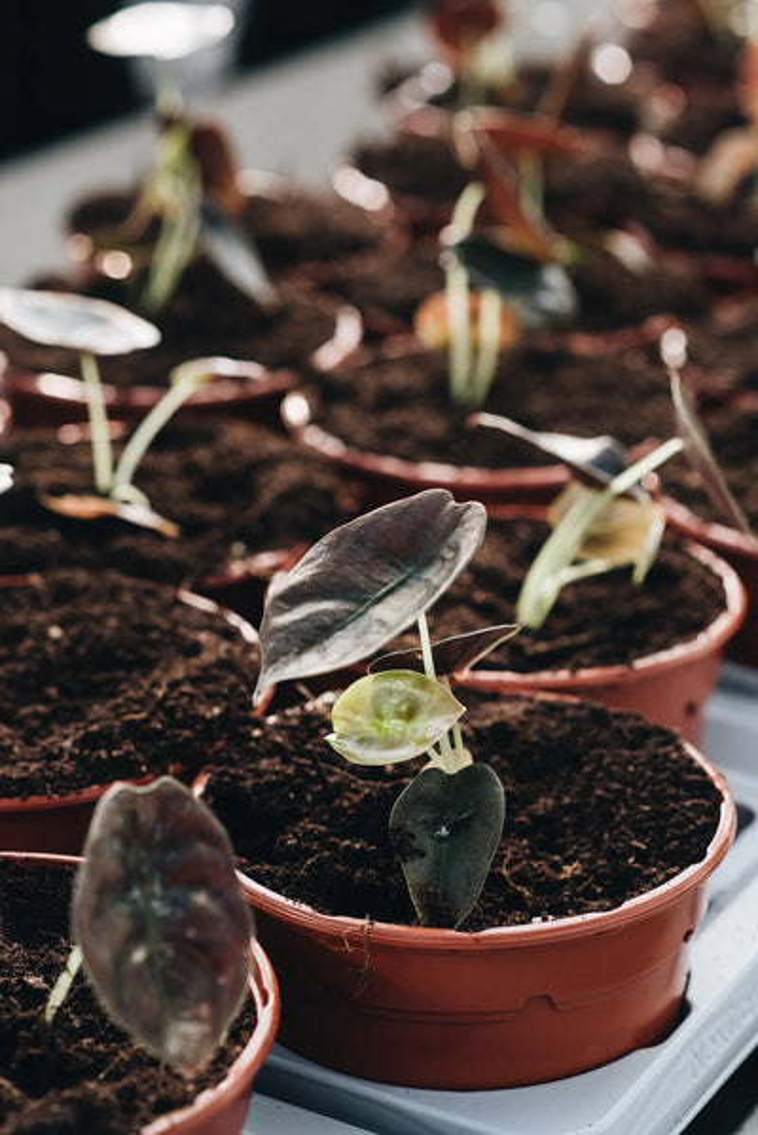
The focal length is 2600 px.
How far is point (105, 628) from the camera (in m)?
0.710
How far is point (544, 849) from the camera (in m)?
0.618
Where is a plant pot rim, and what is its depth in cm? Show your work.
Position in the image: (523, 931)
Opposite edges: (258, 908), (724, 855)
Size in pixels = sqrt((724 - 258)^2 + (908 - 855)^2) = 469 px
True size ≈ 10.5 cm
Depth = focal length * true size / size in pixels = 2600 * 10.5 / 469 = 58.2 cm
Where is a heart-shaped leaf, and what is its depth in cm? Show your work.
Position in the image: (163, 921)
Opposite edges: (141, 789), (186, 1073)
Size in pixels = sqrt((186 - 141)^2 + (1073 - 789)^2) = 288 px
True size ≈ 5.6 cm
Depth = focal length * true size / size in pixels = 2600 * 5.6 / 288 = 50.6 cm
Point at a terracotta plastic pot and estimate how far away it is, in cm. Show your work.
Position in the image: (486, 986)
Opposite edges: (285, 1012), (686, 959)
Size in pixels = sqrt((686 - 285)^2 + (1012 - 959)^2) = 404 px
True size ≈ 9.2 cm
Depth = focal length * true size / size in pixels = 2600 * 9.2 / 404 = 59.2 cm
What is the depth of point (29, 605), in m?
0.732
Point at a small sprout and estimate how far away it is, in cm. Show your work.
Position in the image: (397, 698)
Opposite edges: (359, 520), (457, 925)
Size in pixels = sqrt((457 - 359)^2 + (925 - 520)^2) = 417 px
True size ≈ 9.0 cm
Depth = focal length * true size / size in pixels = 2600 * 9.0 / 417 = 56.1 cm
